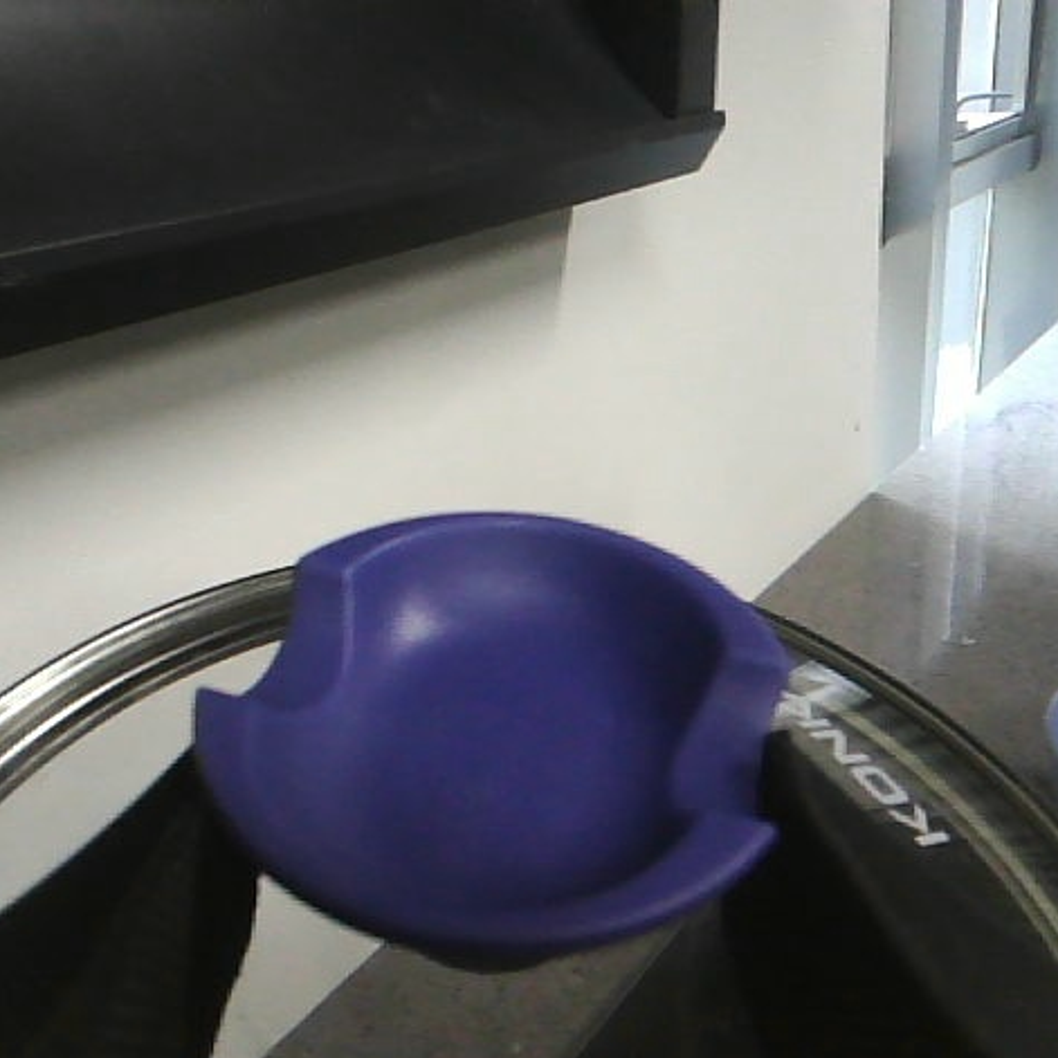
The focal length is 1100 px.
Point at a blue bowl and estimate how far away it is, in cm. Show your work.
Pixel: (488, 758)
Edges: (196, 711), (757, 764)
Size in the image = √((757 - 196)² + (764 - 711)²) = 563 px
Physical size ≈ 5.4 cm
Depth = focal length · physical size / size in the image = 1100 · 5.4 / 563 = 10.6 cm
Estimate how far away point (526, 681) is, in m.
0.12
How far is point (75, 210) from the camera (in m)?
0.24
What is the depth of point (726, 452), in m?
0.65
